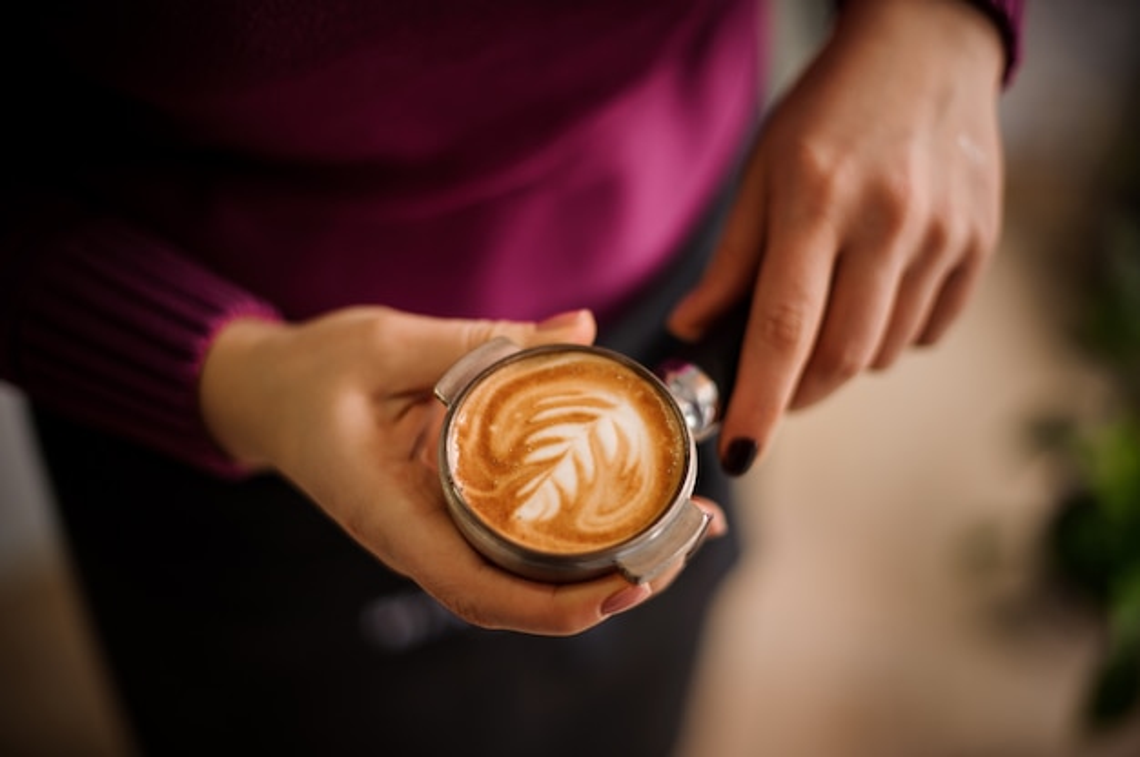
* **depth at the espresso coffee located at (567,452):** 39 cm
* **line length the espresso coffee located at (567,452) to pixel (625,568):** 4 cm
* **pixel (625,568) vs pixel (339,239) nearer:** pixel (625,568)
